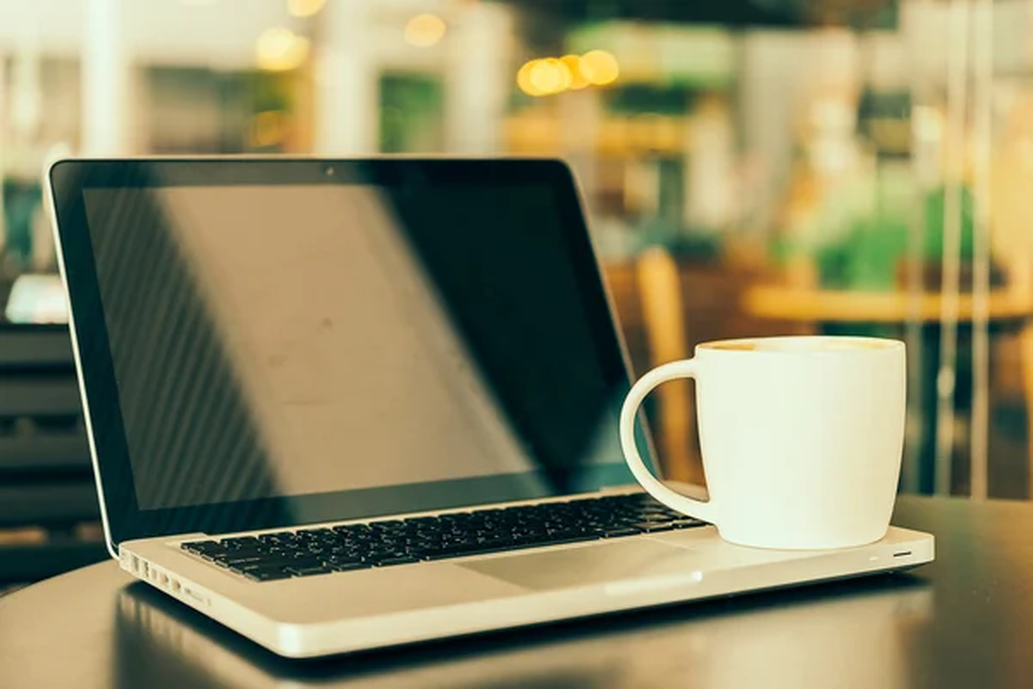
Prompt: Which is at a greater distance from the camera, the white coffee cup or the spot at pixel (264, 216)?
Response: the spot at pixel (264, 216)

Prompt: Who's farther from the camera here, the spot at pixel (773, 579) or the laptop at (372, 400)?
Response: the laptop at (372, 400)

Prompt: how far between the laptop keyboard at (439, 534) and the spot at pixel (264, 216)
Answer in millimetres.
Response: about 202 millimeters

